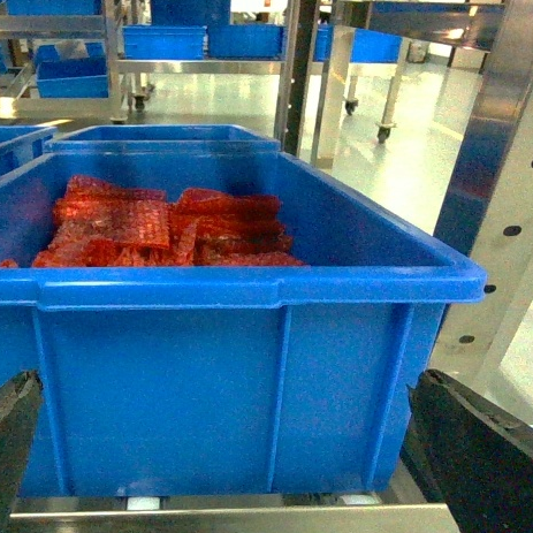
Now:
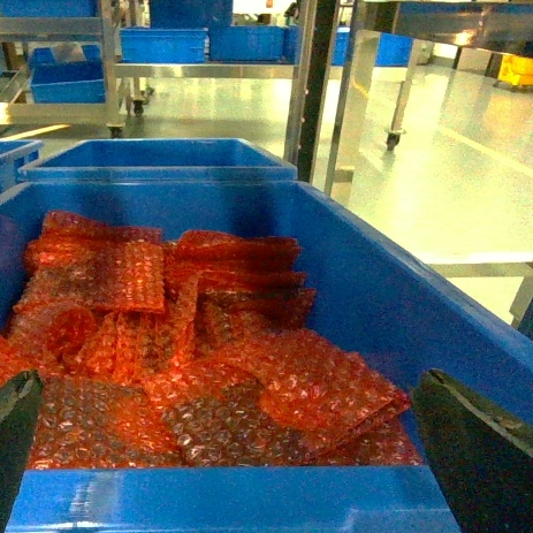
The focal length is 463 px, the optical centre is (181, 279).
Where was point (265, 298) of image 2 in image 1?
[251, 243]
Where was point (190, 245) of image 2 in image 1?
[190, 200]
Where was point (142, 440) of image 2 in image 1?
hidden
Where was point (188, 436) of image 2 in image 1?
hidden
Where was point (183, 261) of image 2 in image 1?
[184, 214]
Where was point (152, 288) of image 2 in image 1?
[159, 230]
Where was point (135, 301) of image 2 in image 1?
[146, 238]
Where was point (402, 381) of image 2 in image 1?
hidden
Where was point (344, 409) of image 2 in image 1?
hidden
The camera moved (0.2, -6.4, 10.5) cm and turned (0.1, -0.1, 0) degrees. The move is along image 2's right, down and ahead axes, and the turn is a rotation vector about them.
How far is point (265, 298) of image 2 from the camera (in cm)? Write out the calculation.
Match in image 1: (251, 243)
Lens distortion: small
With the camera's turn undone = (251, 243) rotated by (-0.1, 0.1, 0) degrees = (252, 244)
Parallax in y = 244 − 298 = -54 px
Pixels from centre = 244 − 279 = -35 px
Depth = (focal length × move down − pixels from centre × move ahead) / parallax = (463 × (-6.4) − (-35) × 10.5) / (-54) = (-2963.2 − (-367.5)) / (-54) = -2595.7 / (-54) = 48.1 cm
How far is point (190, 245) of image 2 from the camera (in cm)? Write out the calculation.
Match in image 1: (190, 200)
Lens distortion: small
With the camera's turn undone = (190, 200) rotated by (-0.1, 0.1, 0) degrees = (191, 201)
Parallax in y = 201 − 245 = -44 px
Pixels from centre = 201 − 279 = -78 px
Depth = (focal length × move down − pixels from centre × move ahead) / parallax = (463 × (-6.4) − (-78) × 10.5) / (-44) = (-2963.2 − (-819)) / (-44) = -2144.2 / (-44) = 48.7 cm
